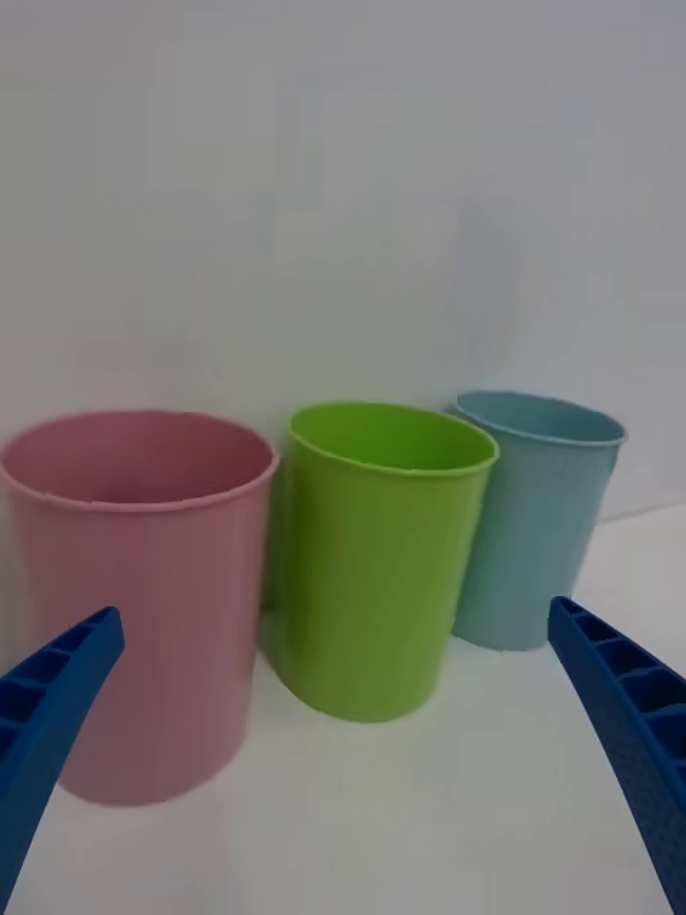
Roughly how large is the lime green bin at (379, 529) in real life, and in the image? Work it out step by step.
Real size ≈ 26.3 cm
Edges: (365, 719), (397, 406)
Size in the image = sqrt((397 - 365)^2 + (719 - 406)^2) = 315 px
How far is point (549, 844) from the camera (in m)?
0.368
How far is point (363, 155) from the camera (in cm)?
43.1
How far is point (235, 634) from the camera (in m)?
0.358
